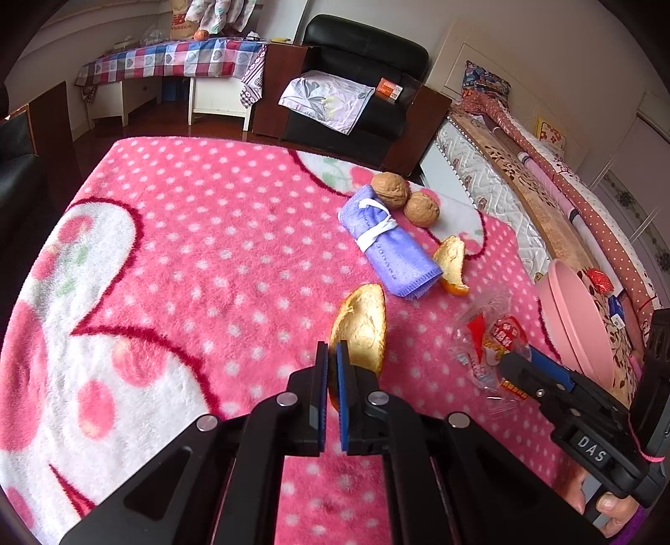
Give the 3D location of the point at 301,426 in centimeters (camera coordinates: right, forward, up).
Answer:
(-0.9, 6.9, -4.2)

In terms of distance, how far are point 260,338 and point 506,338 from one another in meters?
0.158

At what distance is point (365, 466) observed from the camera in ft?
0.371

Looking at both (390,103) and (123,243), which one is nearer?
(123,243)

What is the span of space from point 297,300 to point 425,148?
1.351 m

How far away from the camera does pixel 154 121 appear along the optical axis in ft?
3.543

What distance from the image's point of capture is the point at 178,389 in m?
0.106

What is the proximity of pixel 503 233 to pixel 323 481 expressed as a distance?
34.9 cm

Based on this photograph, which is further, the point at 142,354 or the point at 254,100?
the point at 254,100

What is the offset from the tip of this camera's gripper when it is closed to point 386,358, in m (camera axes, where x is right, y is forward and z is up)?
(0.034, 0.025, -0.011)

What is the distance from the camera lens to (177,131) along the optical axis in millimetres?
1065

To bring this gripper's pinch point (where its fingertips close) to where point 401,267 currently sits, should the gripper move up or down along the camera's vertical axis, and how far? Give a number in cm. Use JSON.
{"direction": "up", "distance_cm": 4.6}

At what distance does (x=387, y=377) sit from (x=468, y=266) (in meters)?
0.156

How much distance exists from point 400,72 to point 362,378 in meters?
1.760

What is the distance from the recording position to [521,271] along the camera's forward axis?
0.850 feet

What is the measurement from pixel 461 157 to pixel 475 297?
979 mm

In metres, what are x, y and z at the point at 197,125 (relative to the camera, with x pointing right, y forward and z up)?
(-0.785, 1.130, 0.915)

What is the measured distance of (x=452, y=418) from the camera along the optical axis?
6.5cm

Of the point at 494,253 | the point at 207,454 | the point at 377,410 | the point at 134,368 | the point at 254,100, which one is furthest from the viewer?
the point at 254,100

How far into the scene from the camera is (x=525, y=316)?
223mm

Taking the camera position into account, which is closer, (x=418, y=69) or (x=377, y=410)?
(x=377, y=410)

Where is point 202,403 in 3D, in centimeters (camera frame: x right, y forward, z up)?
(-6.5, 10.8, -5.9)

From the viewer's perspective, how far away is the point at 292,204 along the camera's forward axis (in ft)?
0.665

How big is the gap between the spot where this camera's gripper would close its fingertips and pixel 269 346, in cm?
3.5

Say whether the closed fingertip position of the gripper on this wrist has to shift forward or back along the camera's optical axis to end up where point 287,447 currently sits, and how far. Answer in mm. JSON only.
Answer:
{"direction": "back", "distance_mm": 67}

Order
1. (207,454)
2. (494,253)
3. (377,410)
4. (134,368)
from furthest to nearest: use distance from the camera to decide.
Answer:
1. (494,253)
2. (134,368)
3. (377,410)
4. (207,454)

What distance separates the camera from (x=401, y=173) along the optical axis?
1.309 meters
